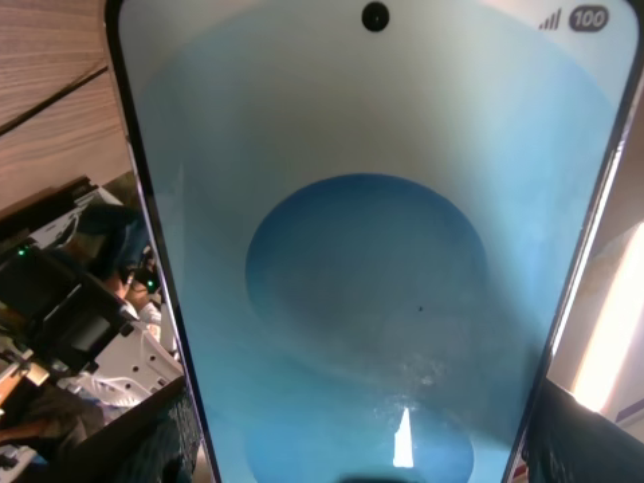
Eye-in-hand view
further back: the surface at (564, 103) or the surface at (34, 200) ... surface at (34, 200)
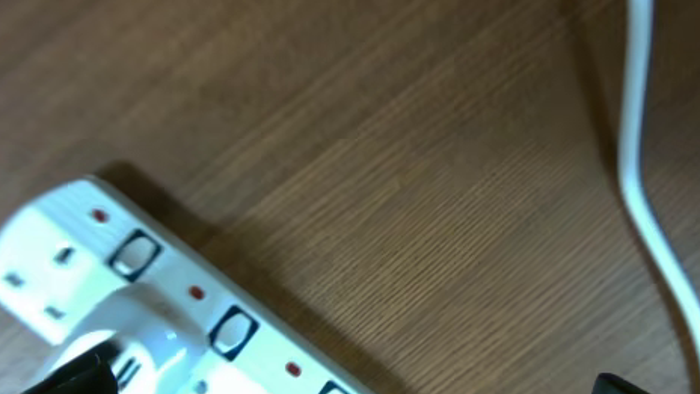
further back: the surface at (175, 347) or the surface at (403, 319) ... surface at (403, 319)
